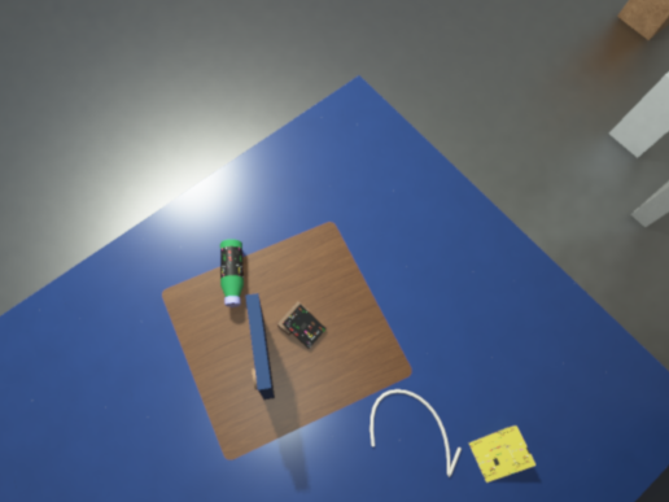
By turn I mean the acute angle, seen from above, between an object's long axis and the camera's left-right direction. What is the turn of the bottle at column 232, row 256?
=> 85°
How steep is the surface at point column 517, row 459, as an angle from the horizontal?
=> 19°
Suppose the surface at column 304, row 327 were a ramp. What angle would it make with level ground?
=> 18°
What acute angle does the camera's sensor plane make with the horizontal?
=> 24°
